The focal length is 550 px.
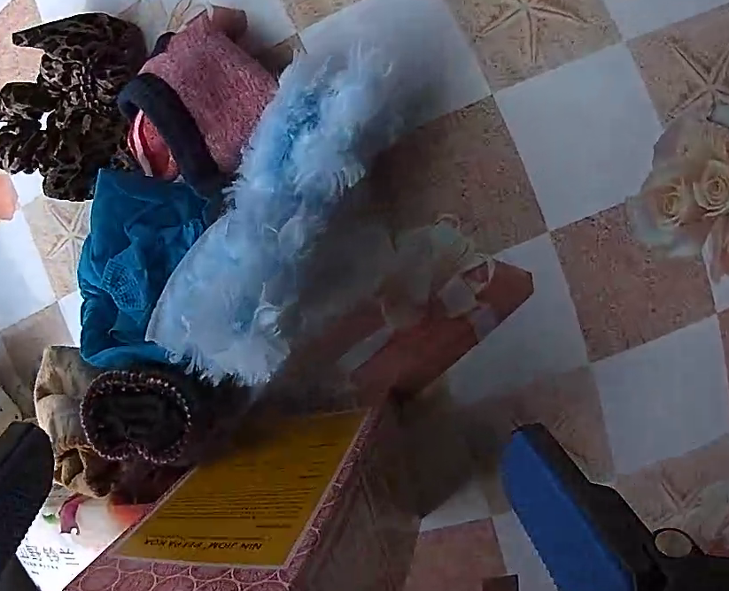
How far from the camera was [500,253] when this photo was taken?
227 mm

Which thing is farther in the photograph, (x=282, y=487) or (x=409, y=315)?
(x=409, y=315)

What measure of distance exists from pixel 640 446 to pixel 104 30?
0.33 m

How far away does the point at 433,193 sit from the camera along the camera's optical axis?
22.7 cm

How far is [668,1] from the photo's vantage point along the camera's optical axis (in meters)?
0.18

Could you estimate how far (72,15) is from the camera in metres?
0.24

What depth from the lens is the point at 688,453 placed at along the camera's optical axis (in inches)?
8.83

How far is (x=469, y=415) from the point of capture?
0.25 metres

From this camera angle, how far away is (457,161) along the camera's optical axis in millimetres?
221

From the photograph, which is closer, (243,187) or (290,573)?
(290,573)

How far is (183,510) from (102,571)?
0.130 feet

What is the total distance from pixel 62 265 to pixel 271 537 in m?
0.21

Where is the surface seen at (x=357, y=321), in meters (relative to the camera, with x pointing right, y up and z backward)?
(-0.003, -0.012, -0.247)

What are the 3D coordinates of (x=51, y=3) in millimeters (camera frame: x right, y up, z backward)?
(-173, 168, -241)

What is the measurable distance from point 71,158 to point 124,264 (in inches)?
2.64

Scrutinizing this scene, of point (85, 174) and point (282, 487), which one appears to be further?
point (85, 174)

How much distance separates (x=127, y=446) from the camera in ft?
0.67

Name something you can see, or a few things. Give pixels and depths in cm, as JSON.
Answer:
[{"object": "table", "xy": [668, 159], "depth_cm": 20.1}, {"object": "blue glove", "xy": [138, 267], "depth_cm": 21.0}]
